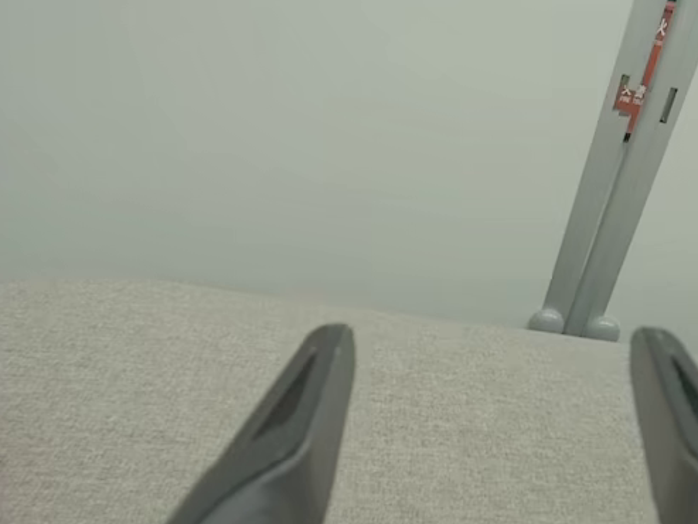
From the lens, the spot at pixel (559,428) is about 0.340 meters away.
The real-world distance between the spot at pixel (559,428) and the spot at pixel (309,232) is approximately 0.434 meters.
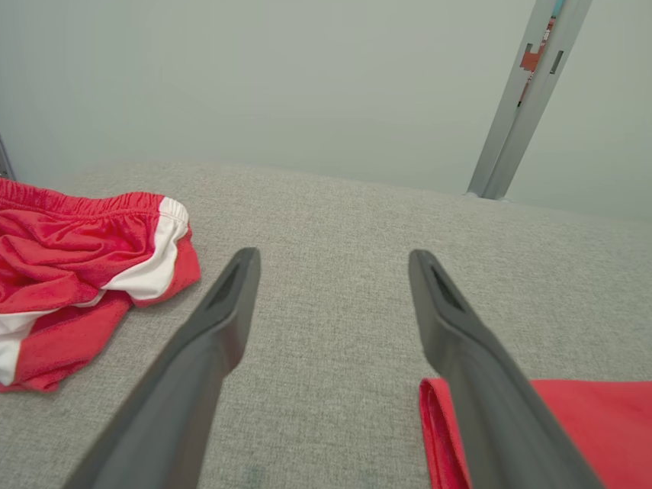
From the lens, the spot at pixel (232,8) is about 0.572 meters away.
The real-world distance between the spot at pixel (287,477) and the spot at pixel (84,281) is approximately 0.147 meters.
